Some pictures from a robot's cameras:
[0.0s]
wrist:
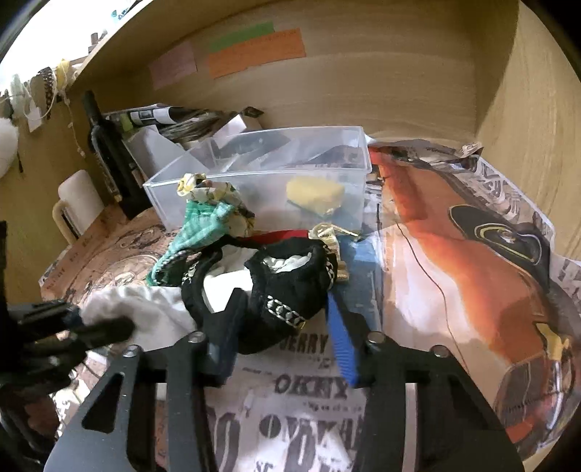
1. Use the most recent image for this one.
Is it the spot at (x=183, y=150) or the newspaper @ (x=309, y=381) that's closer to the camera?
the newspaper @ (x=309, y=381)
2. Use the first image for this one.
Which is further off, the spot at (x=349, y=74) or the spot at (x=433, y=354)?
the spot at (x=349, y=74)
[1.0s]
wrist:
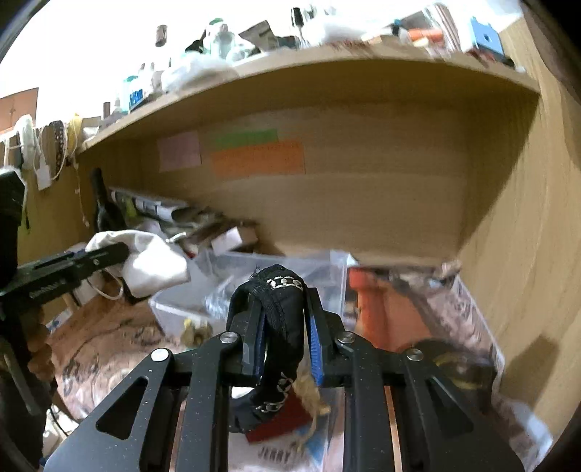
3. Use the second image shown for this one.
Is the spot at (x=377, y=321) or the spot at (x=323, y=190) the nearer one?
the spot at (x=377, y=321)
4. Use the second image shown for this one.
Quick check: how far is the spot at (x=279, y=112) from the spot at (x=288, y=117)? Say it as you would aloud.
twenty-one millimetres
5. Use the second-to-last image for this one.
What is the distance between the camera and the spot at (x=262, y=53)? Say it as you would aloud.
three hundred nine millimetres
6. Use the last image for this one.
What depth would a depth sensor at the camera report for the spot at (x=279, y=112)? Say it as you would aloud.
three hundred sixty-four millimetres
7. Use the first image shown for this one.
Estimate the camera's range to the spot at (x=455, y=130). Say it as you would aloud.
two hundred eighty-six millimetres
